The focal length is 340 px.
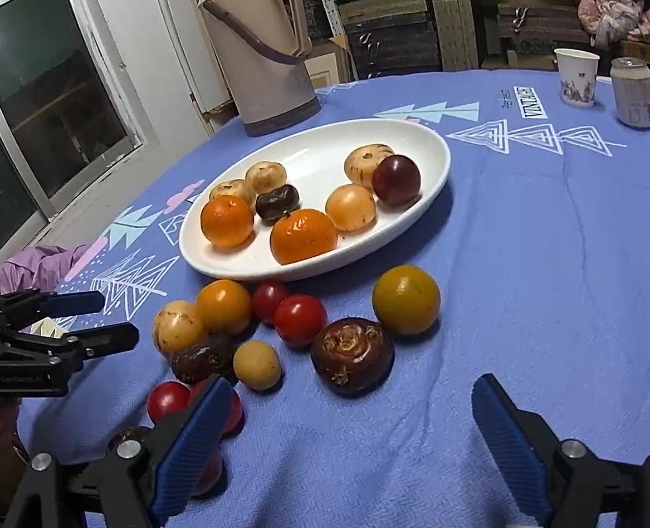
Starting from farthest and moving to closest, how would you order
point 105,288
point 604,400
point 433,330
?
point 105,288 > point 433,330 > point 604,400

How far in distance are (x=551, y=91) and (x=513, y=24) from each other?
35.50 inches

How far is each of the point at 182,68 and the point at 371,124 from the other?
4.943 feet

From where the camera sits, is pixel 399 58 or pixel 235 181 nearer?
pixel 235 181

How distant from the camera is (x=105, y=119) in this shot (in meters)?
1.240

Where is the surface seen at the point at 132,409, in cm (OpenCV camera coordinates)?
(-14.2, 10.1, 20.4)

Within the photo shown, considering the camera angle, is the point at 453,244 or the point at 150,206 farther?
the point at 150,206

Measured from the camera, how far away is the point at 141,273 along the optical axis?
1.148ft

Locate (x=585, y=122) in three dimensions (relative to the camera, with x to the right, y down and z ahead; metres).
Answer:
(0.329, -0.192, 0.319)

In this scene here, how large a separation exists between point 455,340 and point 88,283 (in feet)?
1.487

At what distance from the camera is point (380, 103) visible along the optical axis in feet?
1.749

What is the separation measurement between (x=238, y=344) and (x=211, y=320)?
0.083ft

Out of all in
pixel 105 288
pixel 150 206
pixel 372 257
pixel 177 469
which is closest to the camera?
pixel 177 469

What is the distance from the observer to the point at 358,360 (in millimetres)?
160

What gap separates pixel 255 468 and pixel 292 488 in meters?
0.024

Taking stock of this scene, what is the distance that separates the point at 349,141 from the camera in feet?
1.247

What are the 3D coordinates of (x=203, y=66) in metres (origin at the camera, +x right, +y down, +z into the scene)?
(-0.639, -1.018, 1.470)

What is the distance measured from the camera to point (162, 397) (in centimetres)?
17.1

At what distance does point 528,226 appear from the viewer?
0.714 feet

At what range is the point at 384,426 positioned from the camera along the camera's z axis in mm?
149

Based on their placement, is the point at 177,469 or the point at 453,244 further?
the point at 453,244

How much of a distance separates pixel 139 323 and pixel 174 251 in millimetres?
106

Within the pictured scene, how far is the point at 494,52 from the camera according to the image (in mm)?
1301
